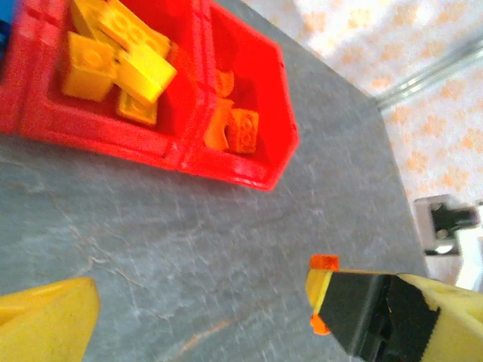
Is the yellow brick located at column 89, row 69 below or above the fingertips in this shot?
The yellow brick located at column 89, row 69 appears above the fingertips in the shot.
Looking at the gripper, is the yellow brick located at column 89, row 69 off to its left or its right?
Left for the yellow brick located at column 89, row 69.
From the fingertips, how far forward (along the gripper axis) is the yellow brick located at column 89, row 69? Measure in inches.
Roughly 6.7 inches.
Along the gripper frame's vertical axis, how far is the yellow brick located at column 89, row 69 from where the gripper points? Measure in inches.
The gripper should go 2.0 inches up.
